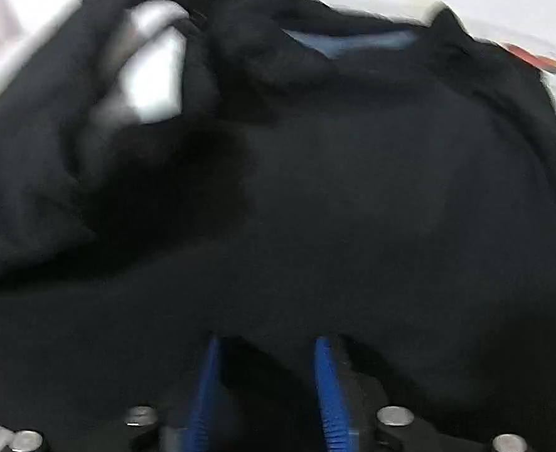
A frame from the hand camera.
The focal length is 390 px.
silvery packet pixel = can't see any silvery packet
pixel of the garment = (321,206)
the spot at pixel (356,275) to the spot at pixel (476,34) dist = 41 cm
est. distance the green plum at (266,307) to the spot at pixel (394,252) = no green plum in view
